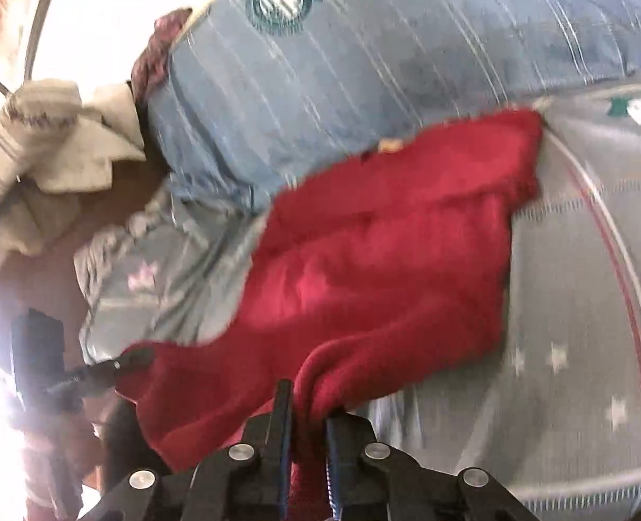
Of point (x=190, y=149) and point (x=125, y=287), the one in front from the camera's view is point (x=125, y=287).
Seen from the camera, point (x=328, y=41) lies at a depth of 45.9 cm.
Of point (x=270, y=286) and point (x=512, y=152), the camera is farther from point (x=270, y=286).
Between point (x=397, y=71) and point (x=563, y=251), the one more in the foreground is point (x=563, y=251).
